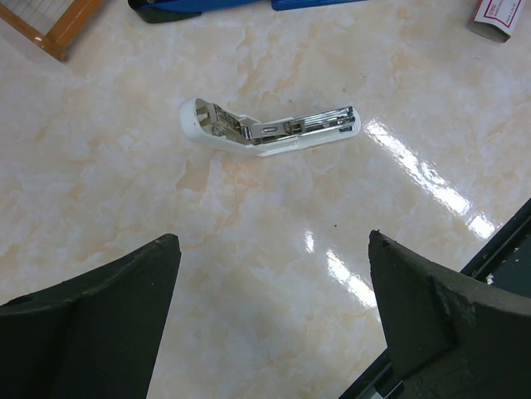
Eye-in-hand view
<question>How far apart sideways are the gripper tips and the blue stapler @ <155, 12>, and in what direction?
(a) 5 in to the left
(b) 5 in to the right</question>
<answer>a</answer>
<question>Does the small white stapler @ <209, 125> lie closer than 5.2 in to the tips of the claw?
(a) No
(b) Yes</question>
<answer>b</answer>
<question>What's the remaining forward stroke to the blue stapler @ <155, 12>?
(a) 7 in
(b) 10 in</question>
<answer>b</answer>
